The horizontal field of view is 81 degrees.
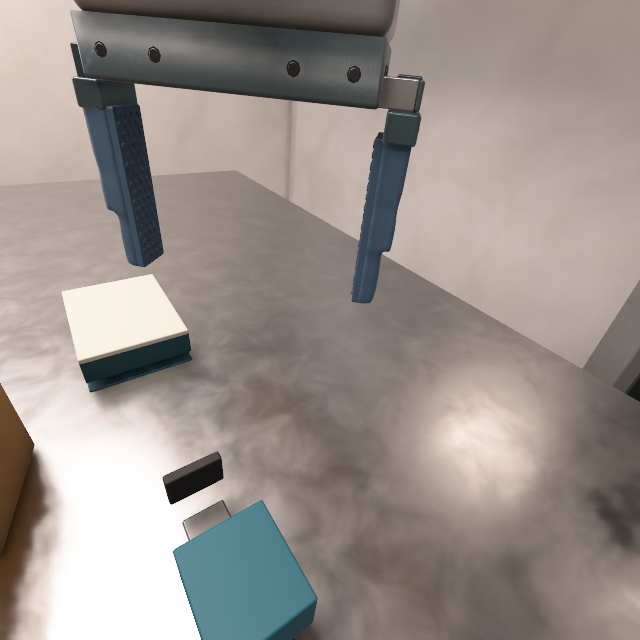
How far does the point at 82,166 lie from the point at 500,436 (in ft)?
7.43

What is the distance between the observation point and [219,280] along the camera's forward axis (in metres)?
0.72

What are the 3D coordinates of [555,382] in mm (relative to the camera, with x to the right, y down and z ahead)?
(353, 94, 554)

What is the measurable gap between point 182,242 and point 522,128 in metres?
1.22

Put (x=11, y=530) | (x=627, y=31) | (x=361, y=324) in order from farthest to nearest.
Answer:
(x=627, y=31), (x=361, y=324), (x=11, y=530)

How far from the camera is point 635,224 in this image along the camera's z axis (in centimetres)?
111.3

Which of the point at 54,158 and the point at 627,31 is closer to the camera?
the point at 627,31

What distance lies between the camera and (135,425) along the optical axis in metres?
0.43

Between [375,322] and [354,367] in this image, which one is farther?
[375,322]

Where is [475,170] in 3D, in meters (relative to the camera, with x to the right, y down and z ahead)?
(0.622, -0.598, 1.480)

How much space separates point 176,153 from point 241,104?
19.22 inches

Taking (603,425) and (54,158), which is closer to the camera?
(603,425)

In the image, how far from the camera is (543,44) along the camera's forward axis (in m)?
1.18

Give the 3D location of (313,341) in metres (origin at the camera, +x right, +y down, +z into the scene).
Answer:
(-0.010, 0.034, 0.589)

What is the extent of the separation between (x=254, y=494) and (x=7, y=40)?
218.6cm

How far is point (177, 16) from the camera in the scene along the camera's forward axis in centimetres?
12.4

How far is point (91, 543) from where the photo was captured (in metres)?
0.33

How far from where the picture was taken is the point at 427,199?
170.8 centimetres

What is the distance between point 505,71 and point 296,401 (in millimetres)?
1440

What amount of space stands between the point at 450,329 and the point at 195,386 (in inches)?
16.94

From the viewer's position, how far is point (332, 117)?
6.857ft

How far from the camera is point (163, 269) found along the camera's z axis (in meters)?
0.74

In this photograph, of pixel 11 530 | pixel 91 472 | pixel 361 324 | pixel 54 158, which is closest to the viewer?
pixel 11 530
